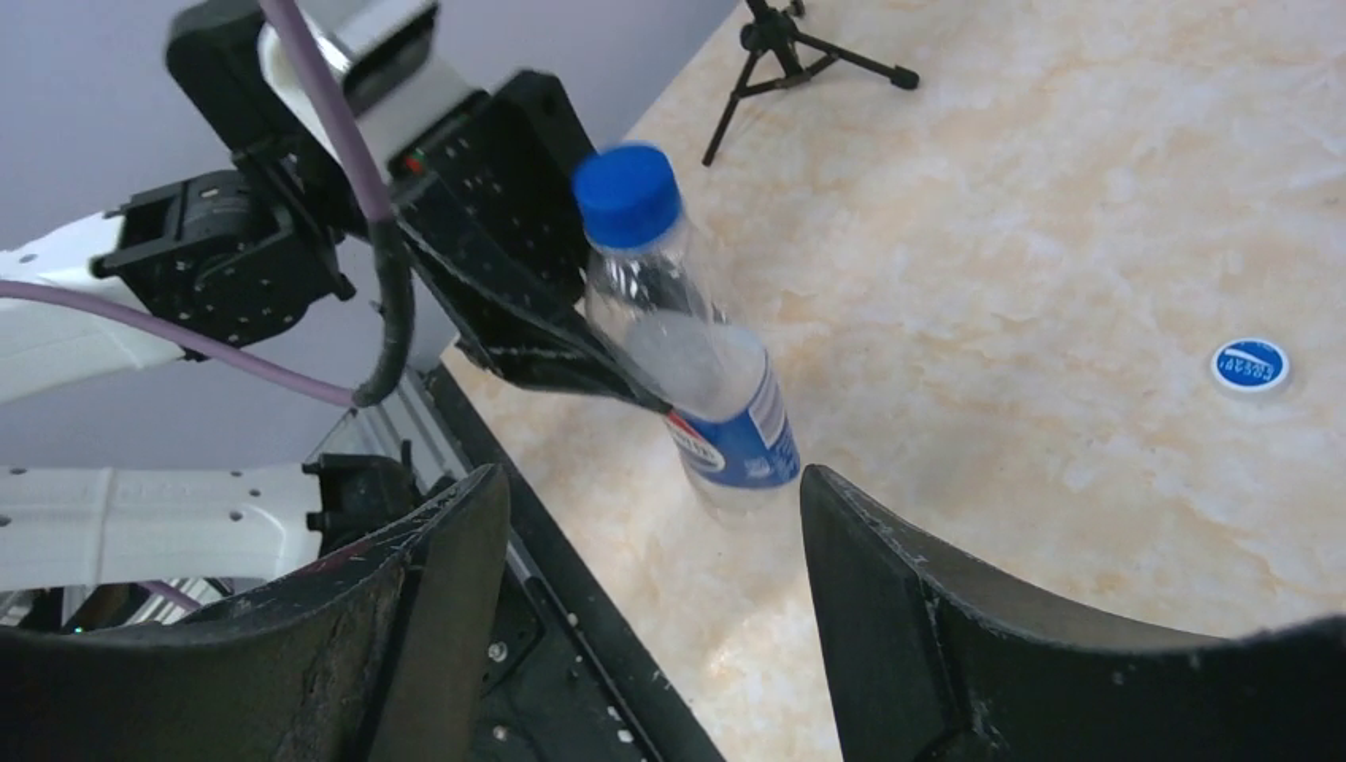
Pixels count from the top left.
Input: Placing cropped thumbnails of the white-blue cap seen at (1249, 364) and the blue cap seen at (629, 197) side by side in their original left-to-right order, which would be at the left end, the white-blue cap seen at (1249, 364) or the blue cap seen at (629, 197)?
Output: the blue cap
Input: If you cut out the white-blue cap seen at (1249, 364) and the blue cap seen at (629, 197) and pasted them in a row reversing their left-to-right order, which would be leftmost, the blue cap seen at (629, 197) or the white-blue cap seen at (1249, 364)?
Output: the white-blue cap
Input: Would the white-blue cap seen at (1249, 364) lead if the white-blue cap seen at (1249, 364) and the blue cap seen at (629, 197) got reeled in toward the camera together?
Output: no
